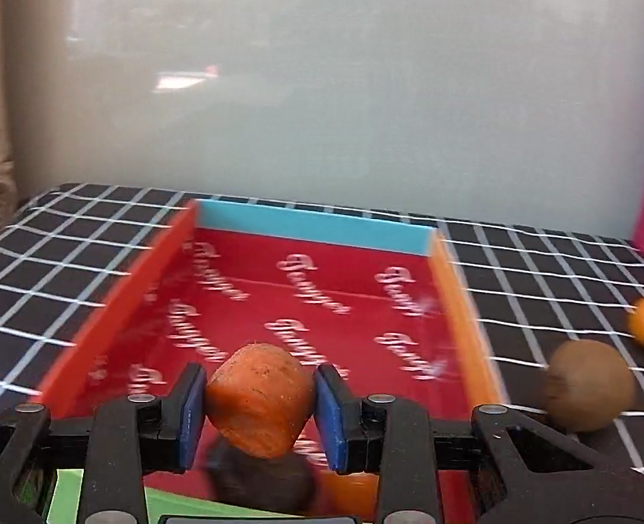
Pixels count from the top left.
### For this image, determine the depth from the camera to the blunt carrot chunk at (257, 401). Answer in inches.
about 4.9 inches

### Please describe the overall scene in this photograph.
A black gripper holds an orange, carrot-like chunk above a red-lined box with coloured edges, in which a dark object and an orange object are partly visible. The box rests on a black surface with a white grid pattern, and a round brown item lies to its right. A plain pale grey surface fills the background.

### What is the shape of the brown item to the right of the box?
It is roundish.

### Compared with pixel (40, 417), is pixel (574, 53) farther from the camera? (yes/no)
yes

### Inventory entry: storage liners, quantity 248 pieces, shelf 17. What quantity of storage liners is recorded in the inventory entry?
248 pieces

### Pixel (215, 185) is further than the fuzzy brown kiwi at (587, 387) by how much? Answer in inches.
about 13.1 inches

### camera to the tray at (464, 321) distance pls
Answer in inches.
about 9.6 inches

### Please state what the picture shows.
The picture shows a gripper grasping an orange chunk over an open, red-lined box on a black and white grid-patterned surface.

